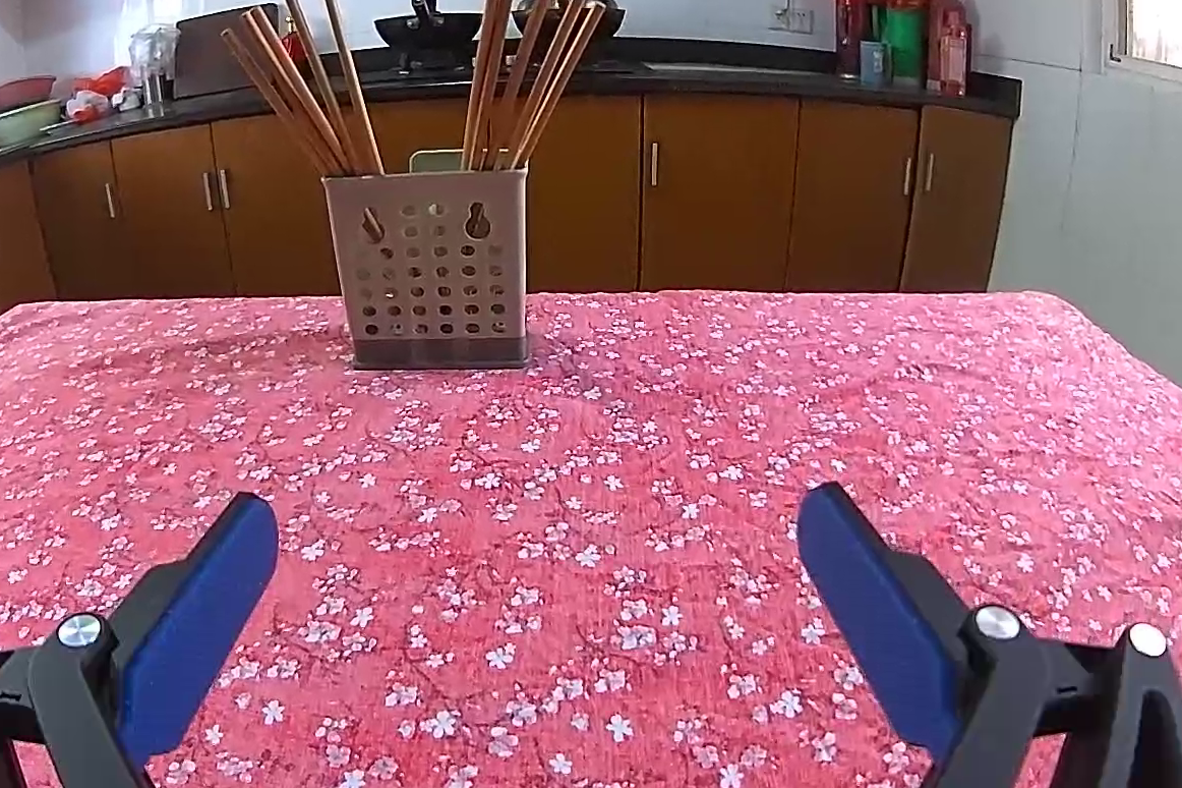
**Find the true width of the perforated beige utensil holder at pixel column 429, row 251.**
I'd put it at 12.7 cm.

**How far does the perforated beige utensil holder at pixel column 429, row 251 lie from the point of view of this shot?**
Approximately 40.9 cm.

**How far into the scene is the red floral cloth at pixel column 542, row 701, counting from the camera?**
Approximately 20.5 cm.

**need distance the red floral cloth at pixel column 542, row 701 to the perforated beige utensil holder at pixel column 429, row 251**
Around 28.6 cm, point to point.

